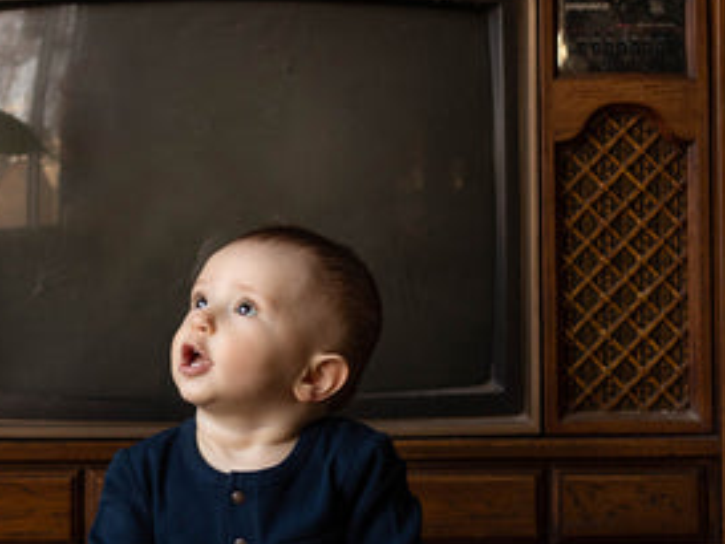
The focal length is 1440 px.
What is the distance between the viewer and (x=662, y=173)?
1793 millimetres

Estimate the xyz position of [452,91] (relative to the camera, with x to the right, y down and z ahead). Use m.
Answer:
(0.10, -0.21, 1.75)

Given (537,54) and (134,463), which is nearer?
(134,463)

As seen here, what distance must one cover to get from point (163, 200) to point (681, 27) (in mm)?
648

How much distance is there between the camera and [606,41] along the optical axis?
177 centimetres

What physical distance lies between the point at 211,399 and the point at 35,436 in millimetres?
439

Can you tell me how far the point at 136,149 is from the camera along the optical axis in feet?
5.53

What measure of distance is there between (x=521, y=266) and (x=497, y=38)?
0.27 m

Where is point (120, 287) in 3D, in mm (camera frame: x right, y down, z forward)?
(-283, 18, 1676)

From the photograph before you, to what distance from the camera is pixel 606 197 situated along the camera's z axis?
1.78m

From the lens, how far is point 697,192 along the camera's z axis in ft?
5.85

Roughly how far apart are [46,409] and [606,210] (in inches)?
27.7

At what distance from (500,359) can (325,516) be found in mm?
489

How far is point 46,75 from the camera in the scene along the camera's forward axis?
1670mm

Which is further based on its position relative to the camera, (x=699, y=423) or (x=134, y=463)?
(x=699, y=423)

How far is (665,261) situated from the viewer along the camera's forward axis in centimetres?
179

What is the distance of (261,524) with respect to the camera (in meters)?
1.30

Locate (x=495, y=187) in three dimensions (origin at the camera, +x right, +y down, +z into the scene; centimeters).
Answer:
(15, -10, 175)

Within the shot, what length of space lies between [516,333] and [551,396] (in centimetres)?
8

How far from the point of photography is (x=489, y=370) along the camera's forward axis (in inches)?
69.1

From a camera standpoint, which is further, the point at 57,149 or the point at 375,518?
the point at 57,149
